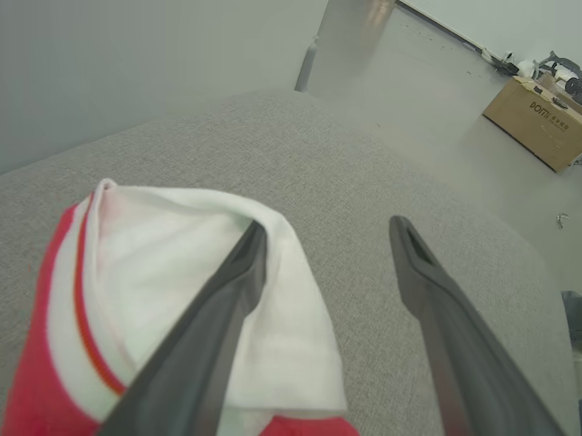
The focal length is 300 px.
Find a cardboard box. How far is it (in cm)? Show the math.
Location: (548, 128)
Endpoints: (502, 90), (581, 152)
Size in pixels = √((581 - 502)² + (152 - 90)²) = 100 px
Real size ≈ 52.2 cm
Distance from the camera = focal length · real size / size in pixels = 300 · 52.2 / 100 = 156.6 cm
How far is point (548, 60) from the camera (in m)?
2.579
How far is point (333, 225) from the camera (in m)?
0.282
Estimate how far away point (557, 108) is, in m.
1.480
